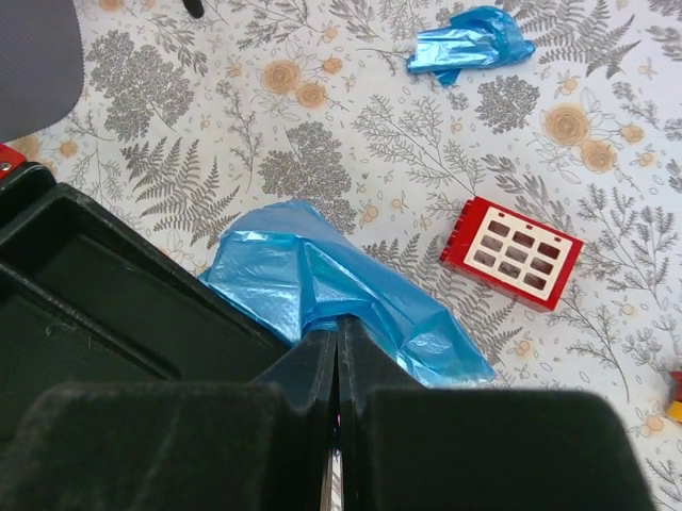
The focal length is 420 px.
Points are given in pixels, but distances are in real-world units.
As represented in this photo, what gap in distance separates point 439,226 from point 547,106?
157 mm

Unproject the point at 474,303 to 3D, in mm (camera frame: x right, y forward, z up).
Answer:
(120, 377, -39)

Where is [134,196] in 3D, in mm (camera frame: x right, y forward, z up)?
(-218, 439, 67)

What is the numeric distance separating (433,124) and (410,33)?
10.4 cm

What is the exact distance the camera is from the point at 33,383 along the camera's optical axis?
0.310ft

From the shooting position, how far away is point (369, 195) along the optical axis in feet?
1.33

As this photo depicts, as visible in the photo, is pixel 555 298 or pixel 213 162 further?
pixel 213 162

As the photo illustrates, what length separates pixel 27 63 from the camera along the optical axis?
416 millimetres

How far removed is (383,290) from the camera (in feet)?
0.47

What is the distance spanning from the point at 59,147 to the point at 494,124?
0.47 m

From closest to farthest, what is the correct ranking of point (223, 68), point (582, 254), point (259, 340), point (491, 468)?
point (491, 468) < point (259, 340) < point (582, 254) < point (223, 68)

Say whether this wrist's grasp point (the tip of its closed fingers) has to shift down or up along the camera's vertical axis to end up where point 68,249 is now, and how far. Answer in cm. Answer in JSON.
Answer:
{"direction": "up", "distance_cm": 2.2}

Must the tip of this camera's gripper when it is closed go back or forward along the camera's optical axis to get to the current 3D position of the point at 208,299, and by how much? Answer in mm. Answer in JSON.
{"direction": "back", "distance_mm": 39}

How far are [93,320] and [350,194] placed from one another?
12.83 inches

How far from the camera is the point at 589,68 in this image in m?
0.40

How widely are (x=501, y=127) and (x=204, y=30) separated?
13.35 inches

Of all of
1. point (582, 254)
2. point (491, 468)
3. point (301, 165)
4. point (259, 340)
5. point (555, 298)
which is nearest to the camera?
point (491, 468)

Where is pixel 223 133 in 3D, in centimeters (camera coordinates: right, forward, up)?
(-12.4, 43.8, 13.3)

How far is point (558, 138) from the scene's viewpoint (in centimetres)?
39.2

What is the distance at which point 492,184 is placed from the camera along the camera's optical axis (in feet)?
1.29

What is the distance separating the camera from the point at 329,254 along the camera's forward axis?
0.14m

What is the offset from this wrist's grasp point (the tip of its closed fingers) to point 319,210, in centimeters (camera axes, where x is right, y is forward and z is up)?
(-2.0, 26.0, 6.8)

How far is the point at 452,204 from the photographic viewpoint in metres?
0.39

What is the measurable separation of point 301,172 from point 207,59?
17.5cm

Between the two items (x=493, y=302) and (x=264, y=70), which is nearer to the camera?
(x=493, y=302)

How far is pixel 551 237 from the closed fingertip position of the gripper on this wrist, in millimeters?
266

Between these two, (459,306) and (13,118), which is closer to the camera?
(459,306)
